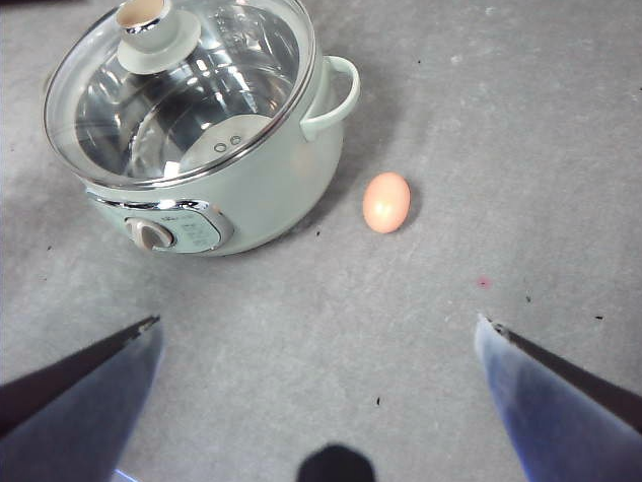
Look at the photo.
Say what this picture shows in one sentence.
A pale green electric pot with a clear lid stands on a grey surface next to a brown egg, with the gripper's fingers reaching in from the lower corners.
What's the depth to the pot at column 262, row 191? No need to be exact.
around 365mm
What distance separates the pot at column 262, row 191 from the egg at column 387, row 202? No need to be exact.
around 113mm
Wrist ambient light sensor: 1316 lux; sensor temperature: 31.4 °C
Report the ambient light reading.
1316 lux
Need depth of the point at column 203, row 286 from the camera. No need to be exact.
around 442mm
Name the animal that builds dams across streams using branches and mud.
The beaver
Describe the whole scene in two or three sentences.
A pale green electric cooking pot with a transparent lid and a front dial sits at the upper left of a grey surface. A single orange-brown egg lies to its right, and the rest of the surface is mostly bare. Two gripper fingers come in from the bottom left and bottom right.
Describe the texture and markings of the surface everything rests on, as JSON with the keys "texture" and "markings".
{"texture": "mottled grey", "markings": ["small dark specks", "a small reddish spot"]}
